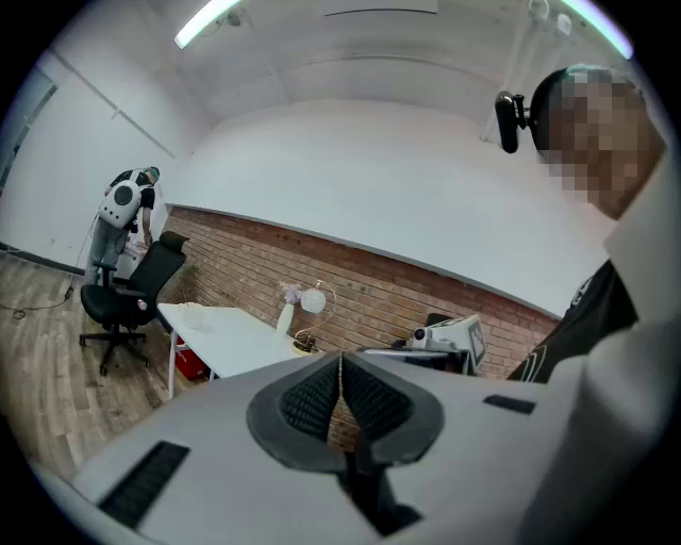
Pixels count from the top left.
What's the depth of the container at pixel 193,312 in this frame? Roughly is fine. Answer in a sentence. Its depth is about 55 centimeters.
Which has the larger distance to the camera, the spot at pixel 464,359 or the spot at pixel 220,250? Tell me briefly. The spot at pixel 220,250.
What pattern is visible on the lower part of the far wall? A brick pattern
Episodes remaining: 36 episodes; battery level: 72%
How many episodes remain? 36 episodes
What's the z-distance of the spot at pixel 333,257 from the camera? Roughly is fine. Answer in a sentence. It's about 108 centimeters away.
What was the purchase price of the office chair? The price of the office chair cannot be determined from the photo.
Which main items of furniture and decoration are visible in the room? Office chair, table, vase with flowers, round lamp
